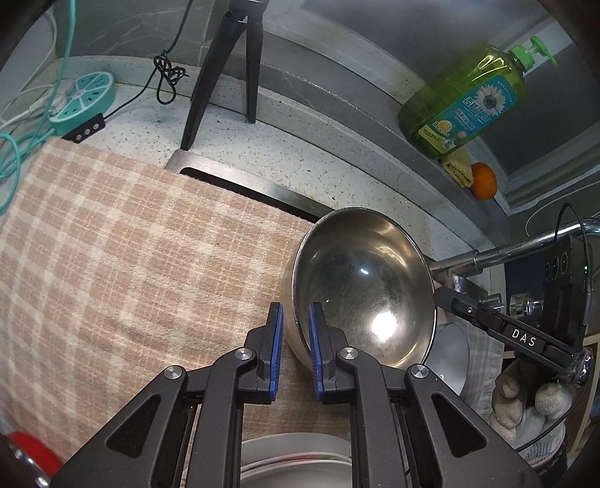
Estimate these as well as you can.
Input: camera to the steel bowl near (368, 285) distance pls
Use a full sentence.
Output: The image puts the steel bowl near (368, 285) at a depth of 7.3 inches.
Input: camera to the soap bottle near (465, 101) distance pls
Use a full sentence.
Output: The image puts the soap bottle near (465, 101) at a depth of 6.9 inches.
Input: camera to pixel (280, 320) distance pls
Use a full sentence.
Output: The image puts pixel (280, 320) at a depth of 4.1 inches.
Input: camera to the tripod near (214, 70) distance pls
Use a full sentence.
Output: The image puts the tripod near (214, 70) at a depth of 6.1 inches.
